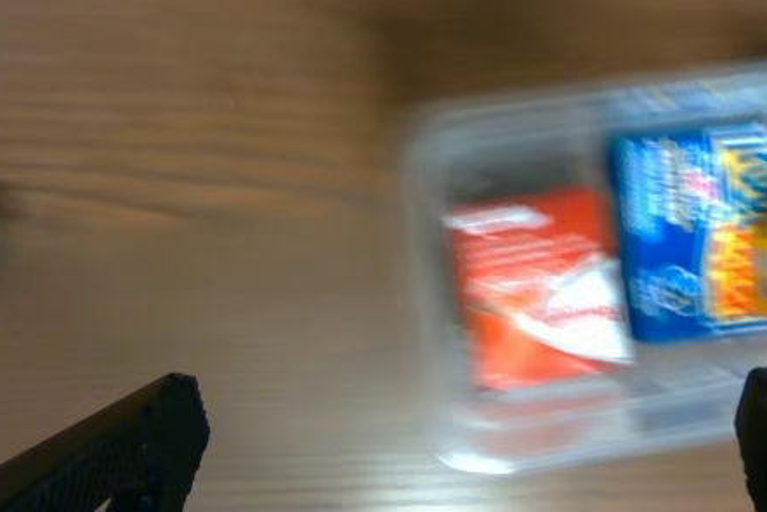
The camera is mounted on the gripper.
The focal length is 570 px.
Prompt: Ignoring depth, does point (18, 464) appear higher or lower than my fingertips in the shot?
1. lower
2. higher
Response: 1

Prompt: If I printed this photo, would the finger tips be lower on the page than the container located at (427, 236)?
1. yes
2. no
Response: 1

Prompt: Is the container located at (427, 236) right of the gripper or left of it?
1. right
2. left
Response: 2

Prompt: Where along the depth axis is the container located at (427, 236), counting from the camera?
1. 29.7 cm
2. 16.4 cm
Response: 1

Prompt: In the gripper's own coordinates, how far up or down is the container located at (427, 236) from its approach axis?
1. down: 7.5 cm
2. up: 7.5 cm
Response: 1

